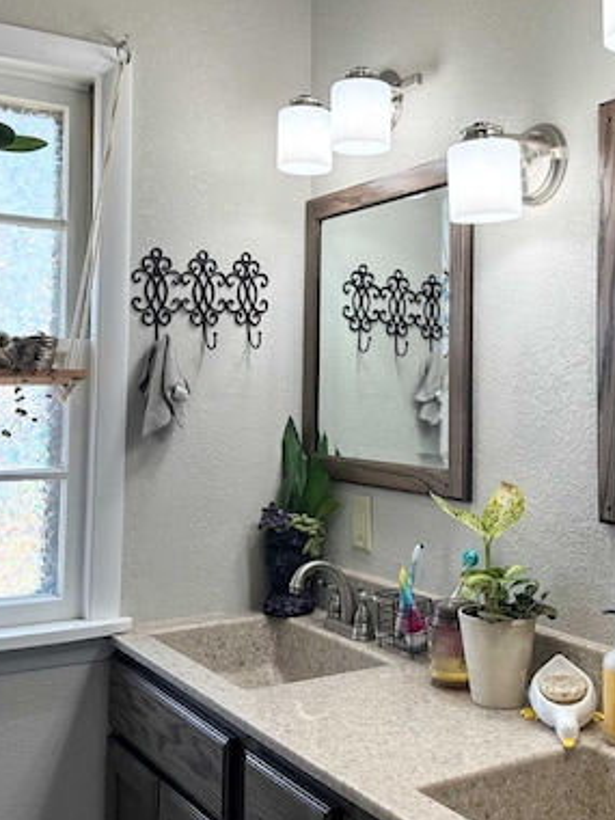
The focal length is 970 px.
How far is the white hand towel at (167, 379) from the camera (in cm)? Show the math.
Endpoints: (159, 337), (167, 429)
Actual size ≈ 21.3 cm
Size in the image = √((167 - 159)² + (429 - 337)²) = 92 px
Distance = focal length × actual size / size in the image = 970 × 21.3 / 92 = 224.6 cm
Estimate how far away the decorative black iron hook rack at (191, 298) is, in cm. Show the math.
Endpoints: (130, 298), (268, 298)
Actual size ≈ 33.0 cm
Size in the image = 268 - 130 = 138 px
Distance = focal length × actual size / size in the image = 970 × 33.0 / 138 = 232.0 cm
